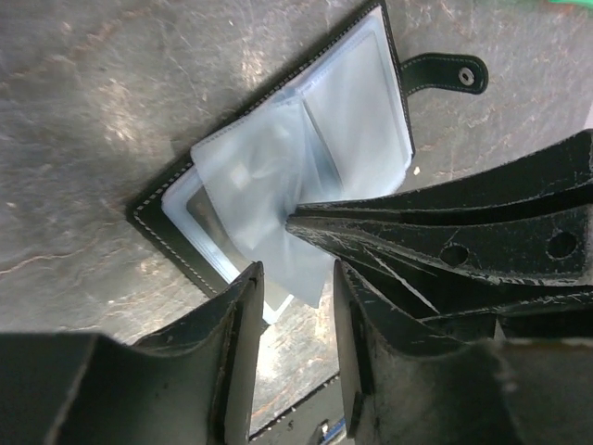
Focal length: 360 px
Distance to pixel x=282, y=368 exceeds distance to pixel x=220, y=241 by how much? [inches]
3.0
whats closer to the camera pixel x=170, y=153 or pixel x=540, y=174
pixel x=540, y=174
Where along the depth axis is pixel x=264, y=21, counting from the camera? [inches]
5.7
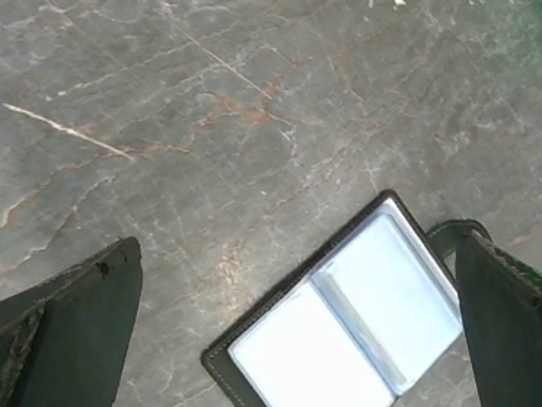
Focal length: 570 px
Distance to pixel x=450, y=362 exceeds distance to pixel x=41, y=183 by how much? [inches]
3.2
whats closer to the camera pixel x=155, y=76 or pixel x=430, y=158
pixel x=155, y=76
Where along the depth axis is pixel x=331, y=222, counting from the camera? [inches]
13.9
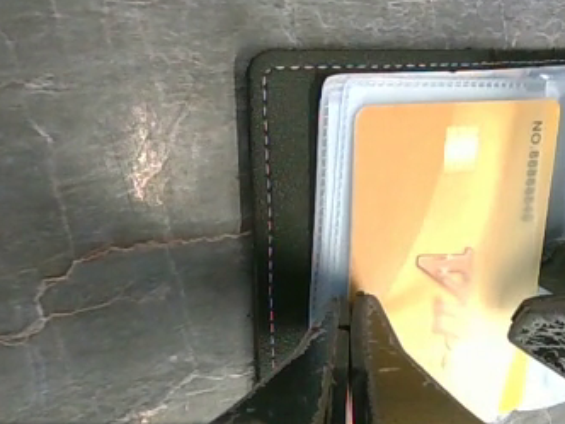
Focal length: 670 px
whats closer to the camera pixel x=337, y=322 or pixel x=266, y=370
pixel x=337, y=322
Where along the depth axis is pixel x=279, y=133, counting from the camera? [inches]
5.3
